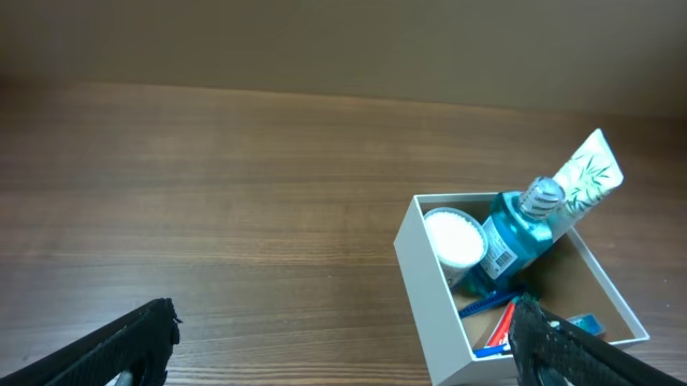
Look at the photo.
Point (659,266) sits 50.8 cm from the camera.
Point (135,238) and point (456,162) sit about 50.2 cm from each other.
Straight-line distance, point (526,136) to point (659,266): 29.9 cm.
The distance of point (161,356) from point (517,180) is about 61.5 cm.
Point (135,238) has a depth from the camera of 44.0 cm.
